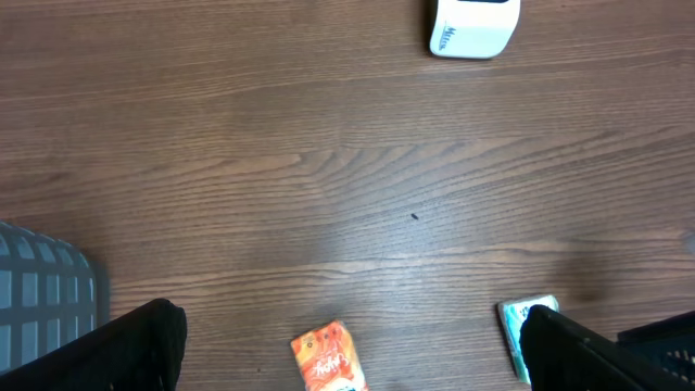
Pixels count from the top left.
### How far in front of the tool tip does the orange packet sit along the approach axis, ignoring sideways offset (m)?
0.158 meters

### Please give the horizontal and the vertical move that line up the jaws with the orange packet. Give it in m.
left 0.023 meters and down 0.194 meters

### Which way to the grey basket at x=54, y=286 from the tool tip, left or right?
left

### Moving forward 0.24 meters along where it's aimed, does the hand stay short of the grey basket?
no

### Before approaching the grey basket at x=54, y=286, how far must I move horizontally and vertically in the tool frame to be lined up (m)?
left 0.220 meters and down 0.103 meters

